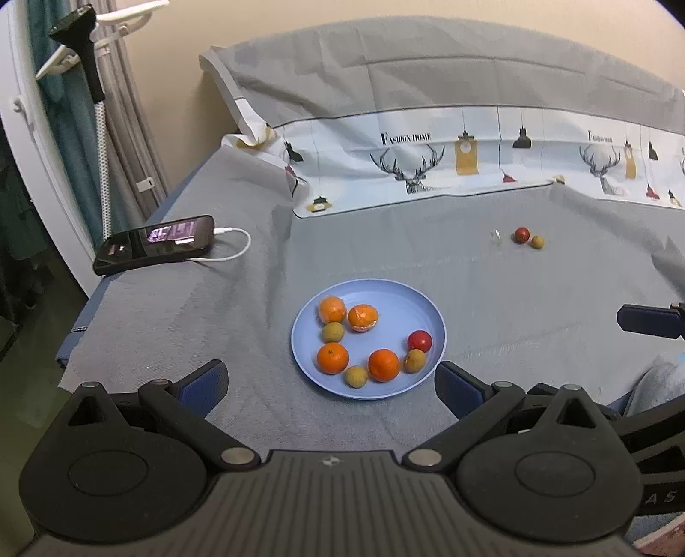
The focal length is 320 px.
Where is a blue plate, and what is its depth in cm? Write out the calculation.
Location: (405, 312)
Edges: (291, 339), (446, 339)
Apparent span = 446 - 291 = 155 px
Physical span ≈ 19.9 cm
Distance from the camera = focal length × physical span / apparent span = 320 × 19.9 / 155 = 41.1 cm
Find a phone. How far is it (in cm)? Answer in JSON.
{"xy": [174, 240], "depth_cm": 34.4}
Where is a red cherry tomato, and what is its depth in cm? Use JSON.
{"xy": [419, 339], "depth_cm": 38.1}
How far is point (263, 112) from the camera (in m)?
0.663
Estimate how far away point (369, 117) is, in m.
0.670
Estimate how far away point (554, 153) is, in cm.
66.5
